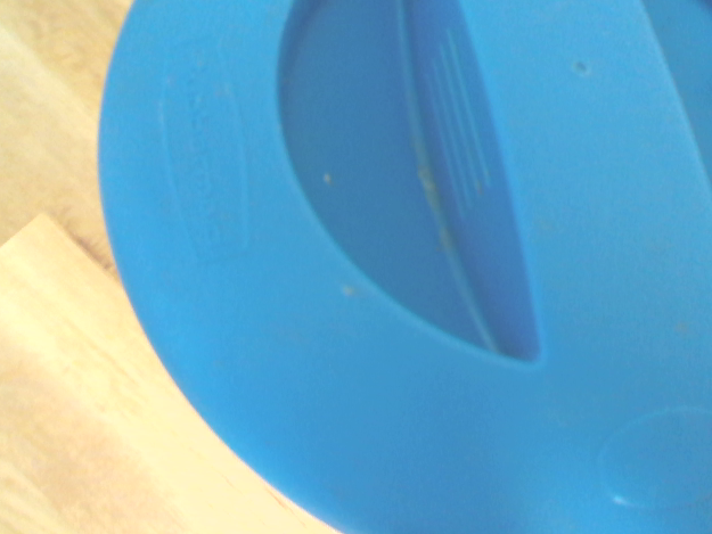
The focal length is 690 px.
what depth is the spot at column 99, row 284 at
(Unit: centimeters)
I'd estimate 36 cm.
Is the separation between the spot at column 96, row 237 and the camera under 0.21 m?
No
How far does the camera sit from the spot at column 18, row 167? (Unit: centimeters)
About 35 cm.
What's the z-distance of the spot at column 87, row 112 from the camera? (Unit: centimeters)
Close to 35 cm.
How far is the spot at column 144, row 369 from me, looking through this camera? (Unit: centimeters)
Maybe 37 cm.
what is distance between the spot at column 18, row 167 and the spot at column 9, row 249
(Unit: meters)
My estimate is 0.04 m.
